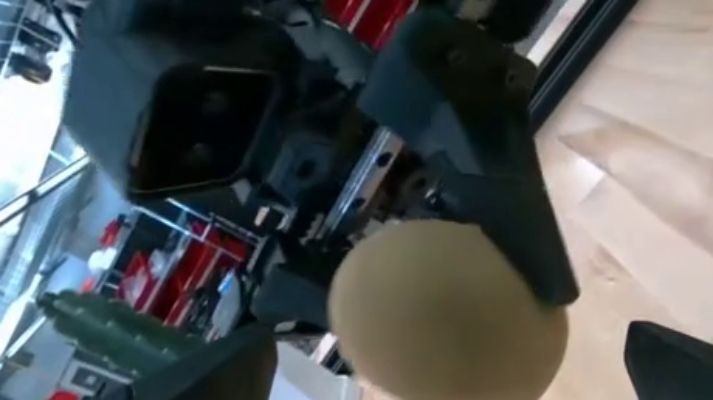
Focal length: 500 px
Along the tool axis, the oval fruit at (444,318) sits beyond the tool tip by 0.009 metres.
